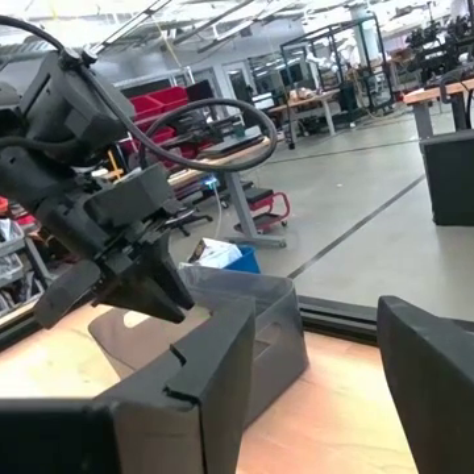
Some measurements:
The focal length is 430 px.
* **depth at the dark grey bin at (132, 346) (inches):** 18
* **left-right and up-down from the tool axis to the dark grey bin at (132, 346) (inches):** 6 left and 8 down
